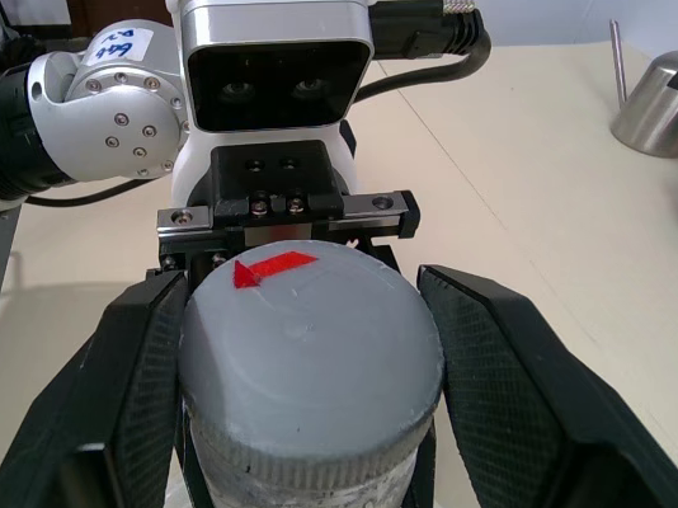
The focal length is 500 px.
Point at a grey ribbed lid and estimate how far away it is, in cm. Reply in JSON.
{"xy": [307, 354], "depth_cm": 8.6}
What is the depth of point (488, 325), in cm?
7.5
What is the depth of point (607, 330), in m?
0.345
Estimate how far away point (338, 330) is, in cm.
9.0
